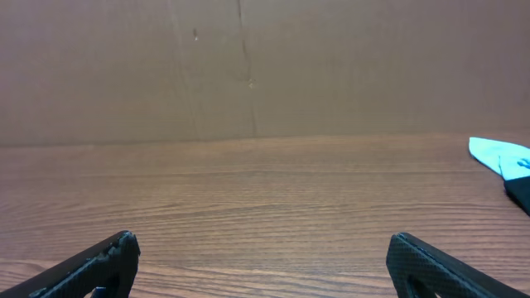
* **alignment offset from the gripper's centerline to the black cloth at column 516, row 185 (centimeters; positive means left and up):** [-35.1, -13.0]
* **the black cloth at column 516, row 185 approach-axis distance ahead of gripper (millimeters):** 246
